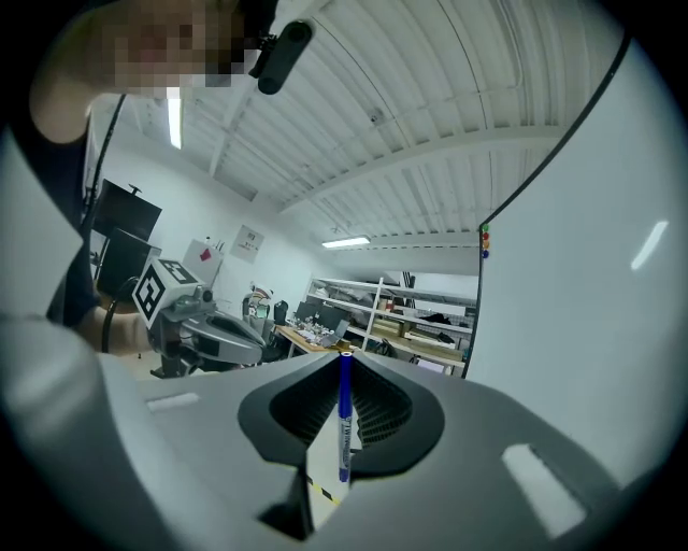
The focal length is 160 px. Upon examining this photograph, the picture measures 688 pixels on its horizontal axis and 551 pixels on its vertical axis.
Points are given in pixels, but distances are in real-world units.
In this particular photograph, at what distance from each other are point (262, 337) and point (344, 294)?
8.621 ft

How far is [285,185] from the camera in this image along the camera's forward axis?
2.432m

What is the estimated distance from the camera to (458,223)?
2.044 m

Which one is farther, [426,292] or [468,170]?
[426,292]

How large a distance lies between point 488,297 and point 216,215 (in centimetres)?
342.6

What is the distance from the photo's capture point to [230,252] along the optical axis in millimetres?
2434

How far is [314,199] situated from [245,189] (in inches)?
61.20

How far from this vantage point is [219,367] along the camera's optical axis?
183 mm

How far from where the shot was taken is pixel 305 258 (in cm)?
364.3

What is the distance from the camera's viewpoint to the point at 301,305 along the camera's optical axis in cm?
331.6

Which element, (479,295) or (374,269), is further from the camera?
(374,269)

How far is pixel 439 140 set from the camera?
1.091m

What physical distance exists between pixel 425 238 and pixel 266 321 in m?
2.773

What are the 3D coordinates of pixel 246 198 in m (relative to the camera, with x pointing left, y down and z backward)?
(1.897, -1.384, -2.634)

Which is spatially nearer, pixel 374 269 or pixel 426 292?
pixel 426 292

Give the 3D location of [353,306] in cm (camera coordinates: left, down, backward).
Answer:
(-9.9, 59.8, -281.5)

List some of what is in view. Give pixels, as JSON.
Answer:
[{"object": "slim blue marker pen", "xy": [344, 418]}]

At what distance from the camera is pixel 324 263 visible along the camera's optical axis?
407.1 cm
